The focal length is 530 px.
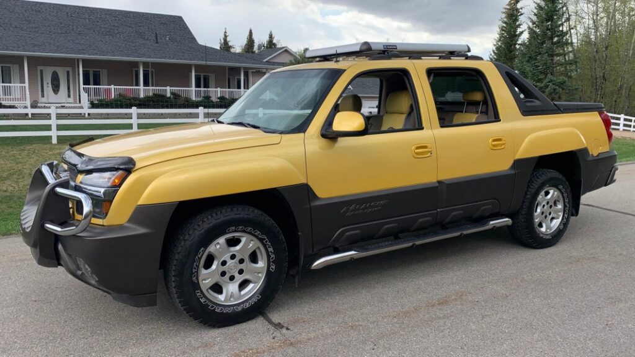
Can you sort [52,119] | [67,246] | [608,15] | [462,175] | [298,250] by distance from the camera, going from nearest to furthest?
1. [67,246]
2. [298,250]
3. [462,175]
4. [52,119]
5. [608,15]

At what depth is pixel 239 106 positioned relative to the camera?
5223 millimetres

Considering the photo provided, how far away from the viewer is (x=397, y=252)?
566 cm

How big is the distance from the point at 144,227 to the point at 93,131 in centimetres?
1293

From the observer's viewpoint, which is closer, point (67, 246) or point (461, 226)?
point (67, 246)

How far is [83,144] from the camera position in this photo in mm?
4426

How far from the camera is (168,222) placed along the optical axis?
3.61m

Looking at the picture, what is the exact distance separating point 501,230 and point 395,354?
363 centimetres

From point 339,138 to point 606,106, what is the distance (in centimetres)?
4411

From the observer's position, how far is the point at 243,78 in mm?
34156

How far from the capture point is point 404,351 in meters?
3.50

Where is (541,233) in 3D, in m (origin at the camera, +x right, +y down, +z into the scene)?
(2.39, 0.59, 5.65)

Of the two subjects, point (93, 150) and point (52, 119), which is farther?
point (52, 119)

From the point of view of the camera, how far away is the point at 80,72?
26984 mm

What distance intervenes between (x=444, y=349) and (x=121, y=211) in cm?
230

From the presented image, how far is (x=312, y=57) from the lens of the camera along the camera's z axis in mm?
5465

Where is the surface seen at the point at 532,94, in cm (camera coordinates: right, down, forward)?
(230, -90, 565)

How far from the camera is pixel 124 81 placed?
3059cm

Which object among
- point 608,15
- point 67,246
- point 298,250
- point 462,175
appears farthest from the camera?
point 608,15

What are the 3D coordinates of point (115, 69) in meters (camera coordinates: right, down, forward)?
(-11.51, -6.22, 30.09)

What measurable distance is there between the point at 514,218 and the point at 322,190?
252 cm

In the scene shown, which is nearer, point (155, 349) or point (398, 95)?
point (155, 349)

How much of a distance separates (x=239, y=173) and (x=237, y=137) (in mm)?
397
